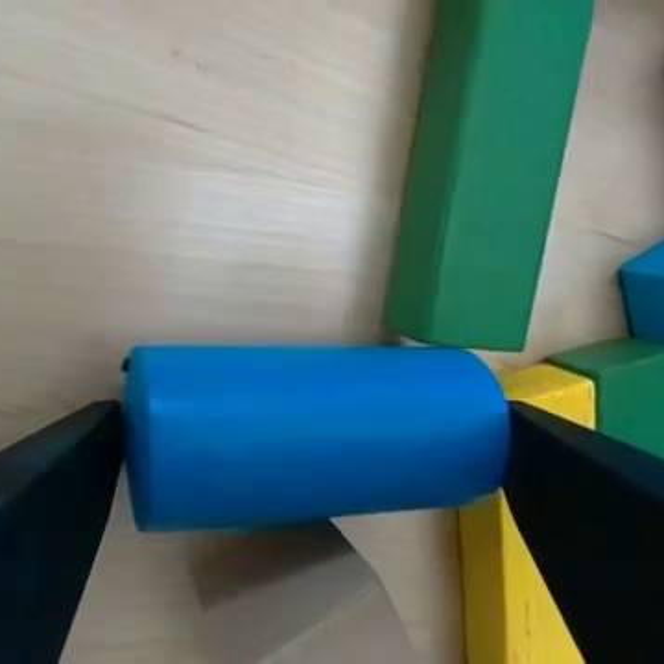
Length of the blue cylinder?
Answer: 62 millimeters
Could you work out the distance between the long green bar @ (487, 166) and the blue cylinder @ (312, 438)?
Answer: 57 millimeters
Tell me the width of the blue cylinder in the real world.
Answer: 28 millimeters
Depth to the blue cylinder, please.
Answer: 91 millimeters
